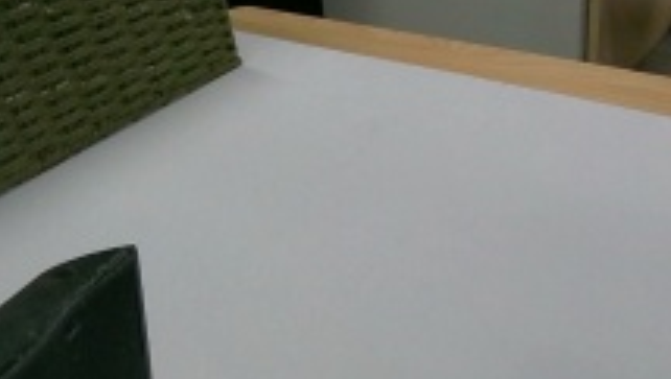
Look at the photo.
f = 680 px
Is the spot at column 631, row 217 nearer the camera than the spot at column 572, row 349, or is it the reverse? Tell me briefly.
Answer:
The spot at column 572, row 349 is closer.
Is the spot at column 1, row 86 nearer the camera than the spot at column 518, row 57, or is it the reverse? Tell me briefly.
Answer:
The spot at column 1, row 86 is closer.
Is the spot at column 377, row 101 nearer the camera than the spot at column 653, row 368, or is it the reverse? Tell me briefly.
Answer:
The spot at column 653, row 368 is closer.
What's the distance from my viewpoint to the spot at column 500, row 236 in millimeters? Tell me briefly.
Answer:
Roughly 351mm.
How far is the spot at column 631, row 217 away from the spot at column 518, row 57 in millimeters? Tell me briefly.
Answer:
They're about 256mm apart.
